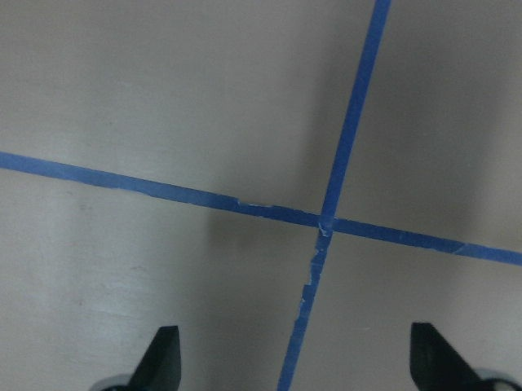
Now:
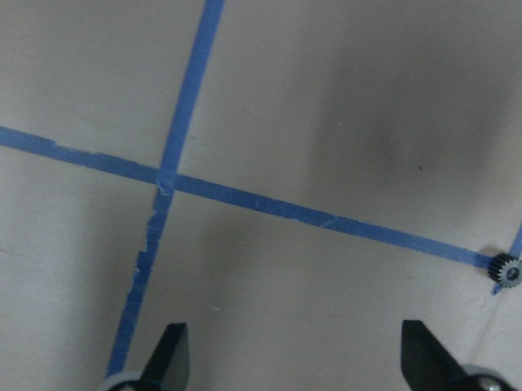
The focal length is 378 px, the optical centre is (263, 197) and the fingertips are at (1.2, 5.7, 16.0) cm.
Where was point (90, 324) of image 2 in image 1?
[264, 348]
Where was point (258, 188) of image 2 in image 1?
[400, 225]
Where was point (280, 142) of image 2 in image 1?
[418, 184]
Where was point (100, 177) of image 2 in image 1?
[274, 224]
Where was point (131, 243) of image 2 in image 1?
[298, 278]
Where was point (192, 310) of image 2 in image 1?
[347, 331]
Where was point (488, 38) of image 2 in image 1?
out of view
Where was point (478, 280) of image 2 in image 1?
out of view
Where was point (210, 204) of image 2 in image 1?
[362, 241]
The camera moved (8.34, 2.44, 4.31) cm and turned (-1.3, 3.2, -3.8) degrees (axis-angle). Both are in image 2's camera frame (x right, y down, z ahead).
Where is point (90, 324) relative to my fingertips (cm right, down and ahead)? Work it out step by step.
Same point in image 1: (264, 348)
Lens distortion: small
Without the rotation = (264, 348) rotated by (1.3, -3.2, 3.8) degrees = (233, 337)
Disparity in x = 233 - 90 = 143 px
Pixels from centre = 233 - 263 = -30 px
Depth = (focal length * move right - pixels from centre * move ahead) / disparity = (378 * 8.34 - (-30) * 4.31) / 143 = (3152.52 - (-129.3)) / 143 = 3281.82 / 143 = 22.9 cm
Right of the camera = (x - centre x) * depth / focal length = (90 - 263) * 22.9 / 378 = -10.5 cm
Down from the camera = (y - centre y) * depth / focal length = (324 - 197) * 22.9 / 378 = 7.7 cm
From the fingertips = (right, down, depth) - fingertips = (-10.5, 7.7, 22.9) - (1.2, 5.7, 16.0) = (-11.7, 2.0, 6.9) cm
Between the fingers? no
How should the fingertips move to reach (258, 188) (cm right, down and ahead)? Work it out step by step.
Same point in image 1: (400, 225)
Lens distortion: small
Without the rotation = (400, 225) rotated by (1.3, -3.2, 3.8) degrees = (375, 224)
Disparity in x = 375 - 258 = 117 px
Pixels from centre = 375 - 263 = 112 px
Depth = (focal length * move right - pixels from centre * move ahead) / disparity = (378 * 8.34 - 112 * 4.31) / 117 = (3152.52 - 482.72) / 117 = 2669.8 / 117 = 22.8 cm
Right of the camera = (x - centre x) * depth / focal length = (258 - 263) * 22.8 / 378 = -0.3 cm
Down from the camera = (y - centre y) * depth / focal length = (188 - 197) * 22.8 / 378 = -0.5 cm
From the fingertips = (right, down, depth) - fingertips = (-0.3, -0.5, 22.8) - (1.2, 5.7, 16.0) = (-1.5, -6.2, 6.8) cm
Between the fingers? no
